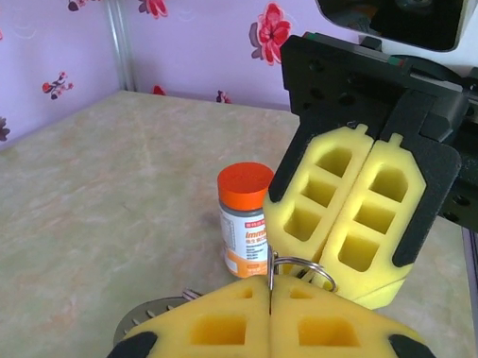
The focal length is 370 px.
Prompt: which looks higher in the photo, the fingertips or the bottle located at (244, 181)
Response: the bottle located at (244, 181)

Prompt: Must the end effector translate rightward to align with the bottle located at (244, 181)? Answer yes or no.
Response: no

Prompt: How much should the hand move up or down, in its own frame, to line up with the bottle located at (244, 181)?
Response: 107 mm down

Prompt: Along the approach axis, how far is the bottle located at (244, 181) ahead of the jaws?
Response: 204 mm

